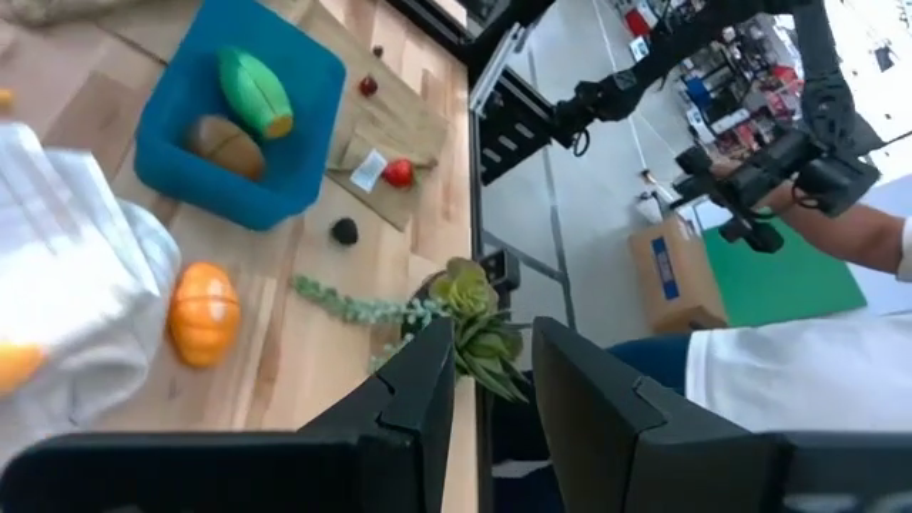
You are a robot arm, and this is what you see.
The up/down offset of the brown round toy fruit near (x=220, y=143) from the tool axis, in the end effector's frame, is 2.1 centimeters up.
For the fingers to line up with the white cloth near (x=90, y=257), the hand should shift 22.8 centimeters left.
Looking down the gripper's axis, the fingertips are behind the white cloth near (x=90, y=257) by 15.7 centimeters.
Ignoring sideways offset, the brown round toy fruit near (x=220, y=143) is ahead of the fingertips along the approach axis by 25.7 centimeters.
Compared with the fingertips, the brown round toy fruit near (x=220, y=143) sits off to the side by 19.0 centimeters left.
